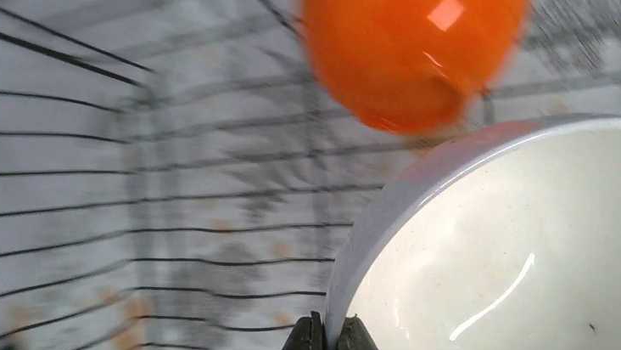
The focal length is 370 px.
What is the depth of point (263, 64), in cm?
29.9
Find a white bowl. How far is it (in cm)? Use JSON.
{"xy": [506, 278], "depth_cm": 13.0}
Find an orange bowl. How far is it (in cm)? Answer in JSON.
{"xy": [406, 55], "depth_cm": 16.2}
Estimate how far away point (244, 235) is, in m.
0.321
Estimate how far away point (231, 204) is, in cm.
32.2
